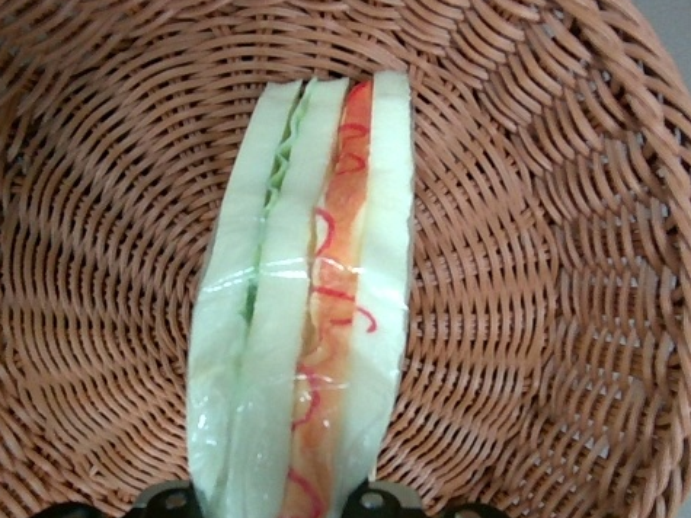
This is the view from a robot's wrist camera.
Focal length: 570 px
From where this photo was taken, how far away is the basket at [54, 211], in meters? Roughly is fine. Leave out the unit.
0.21
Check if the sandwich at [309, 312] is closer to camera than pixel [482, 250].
yep
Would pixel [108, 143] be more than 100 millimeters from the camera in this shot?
yep
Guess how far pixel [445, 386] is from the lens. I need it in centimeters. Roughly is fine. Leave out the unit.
22
